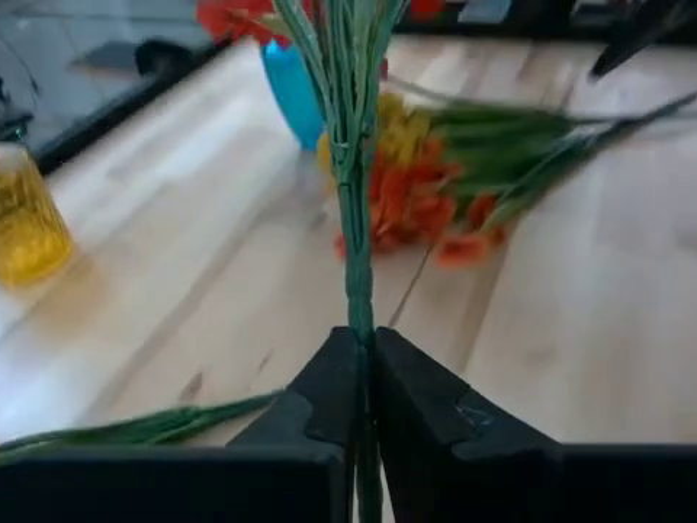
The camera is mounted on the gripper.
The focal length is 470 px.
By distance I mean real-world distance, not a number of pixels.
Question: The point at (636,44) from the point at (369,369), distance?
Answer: About 213 millimetres

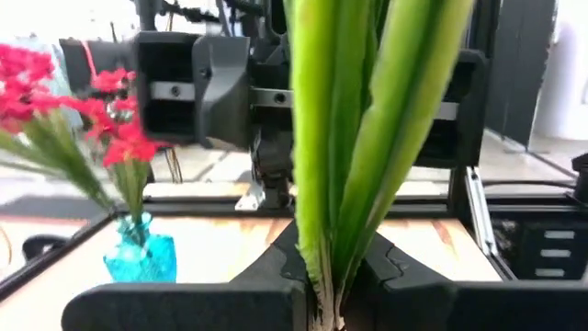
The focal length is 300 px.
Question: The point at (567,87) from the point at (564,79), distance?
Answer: About 94 millimetres

